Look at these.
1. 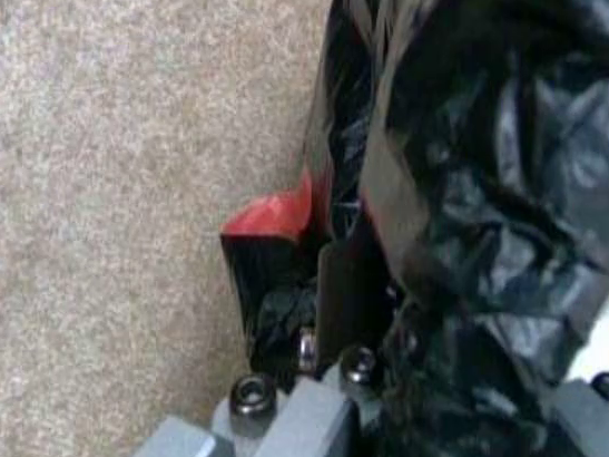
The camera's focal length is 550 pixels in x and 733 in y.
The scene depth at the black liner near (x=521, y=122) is 5.9cm.
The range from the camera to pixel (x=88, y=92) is 33.3cm.
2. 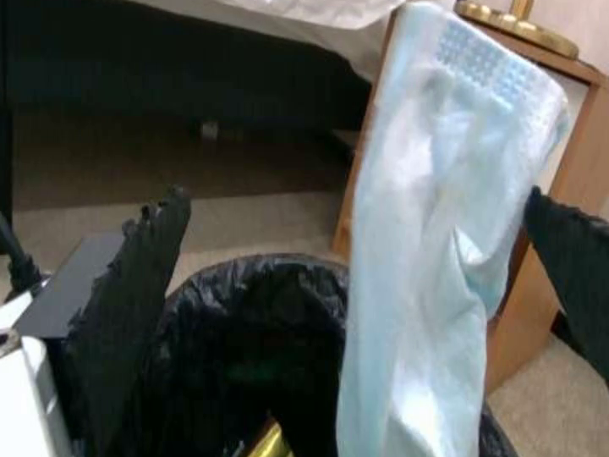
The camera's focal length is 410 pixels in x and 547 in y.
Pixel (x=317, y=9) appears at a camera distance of 70.5cm.
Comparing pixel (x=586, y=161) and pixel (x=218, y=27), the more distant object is pixel (x=218, y=27).
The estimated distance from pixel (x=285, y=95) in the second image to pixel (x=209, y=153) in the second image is 38.9cm.
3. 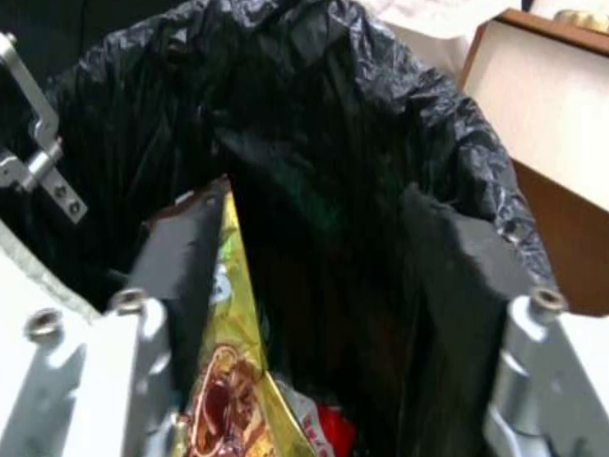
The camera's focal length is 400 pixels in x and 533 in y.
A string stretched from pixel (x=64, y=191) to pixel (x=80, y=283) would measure 5.3cm.
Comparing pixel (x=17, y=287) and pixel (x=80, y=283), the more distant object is pixel (x=80, y=283).
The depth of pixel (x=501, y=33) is 67.7cm.
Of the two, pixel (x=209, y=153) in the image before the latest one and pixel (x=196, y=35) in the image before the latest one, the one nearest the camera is pixel (x=196, y=35) in the image before the latest one.
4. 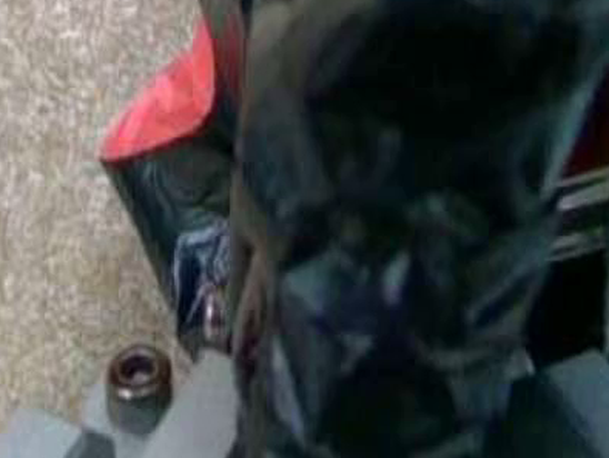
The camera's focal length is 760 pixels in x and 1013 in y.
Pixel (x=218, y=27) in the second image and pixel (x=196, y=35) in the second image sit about 4.1cm from each other.
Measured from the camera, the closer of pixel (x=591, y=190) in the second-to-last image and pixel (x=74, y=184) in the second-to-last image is pixel (x=74, y=184) in the second-to-last image.
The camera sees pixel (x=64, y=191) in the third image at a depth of 22.4cm.
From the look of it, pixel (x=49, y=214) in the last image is 27.3cm from the camera.
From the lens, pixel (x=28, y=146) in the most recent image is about 27.6cm away.
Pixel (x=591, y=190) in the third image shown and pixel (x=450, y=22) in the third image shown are 28.1cm apart.
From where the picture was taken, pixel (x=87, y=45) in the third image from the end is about 60.9cm away.
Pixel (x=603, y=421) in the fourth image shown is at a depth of 10.0cm.
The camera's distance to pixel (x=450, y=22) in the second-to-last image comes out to 64.9cm.
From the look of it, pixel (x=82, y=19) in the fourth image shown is 28.8cm from the camera.
